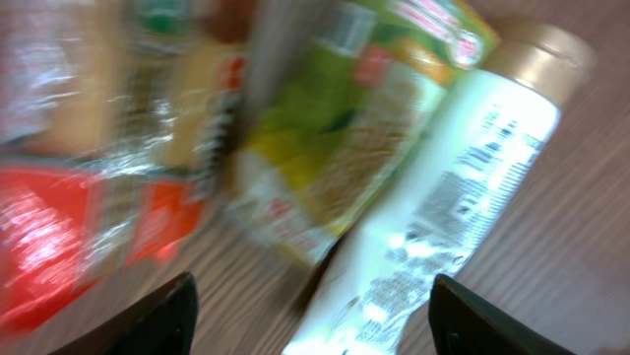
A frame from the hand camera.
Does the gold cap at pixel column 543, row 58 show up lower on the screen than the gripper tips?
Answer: no
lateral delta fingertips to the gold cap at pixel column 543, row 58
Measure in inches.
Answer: right: 4.0 inches
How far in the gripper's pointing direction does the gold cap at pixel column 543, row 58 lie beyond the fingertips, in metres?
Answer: roughly 0.079 metres
